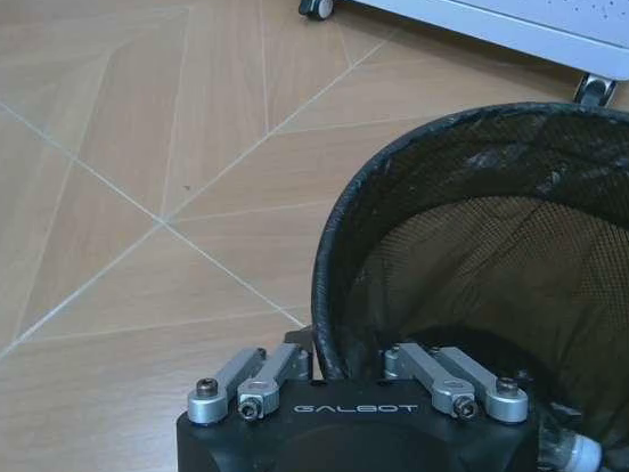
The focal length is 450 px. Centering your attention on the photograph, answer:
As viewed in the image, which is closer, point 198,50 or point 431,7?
point 431,7

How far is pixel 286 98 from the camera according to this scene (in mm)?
700

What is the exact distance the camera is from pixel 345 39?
0.794 meters

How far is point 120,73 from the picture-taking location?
0.783m

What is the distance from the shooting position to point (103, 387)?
437mm

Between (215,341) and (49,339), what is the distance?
18.0cm

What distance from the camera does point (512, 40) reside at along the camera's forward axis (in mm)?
635

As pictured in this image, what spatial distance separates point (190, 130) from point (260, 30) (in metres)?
0.294

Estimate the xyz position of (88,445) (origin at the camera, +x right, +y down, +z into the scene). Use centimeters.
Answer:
(-20.5, 19.0, 40.4)

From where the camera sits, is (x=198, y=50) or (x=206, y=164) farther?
(x=198, y=50)

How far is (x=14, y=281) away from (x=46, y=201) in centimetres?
12.7

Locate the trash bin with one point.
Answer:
[499, 254]

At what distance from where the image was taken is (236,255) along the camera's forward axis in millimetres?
522

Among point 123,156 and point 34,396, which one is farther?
point 123,156

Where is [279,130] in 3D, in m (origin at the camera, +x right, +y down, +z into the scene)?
(-0.051, -0.153, 0.654)

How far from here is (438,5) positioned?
2.202ft

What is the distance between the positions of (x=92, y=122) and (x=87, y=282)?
310 millimetres

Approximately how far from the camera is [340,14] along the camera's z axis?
851 mm
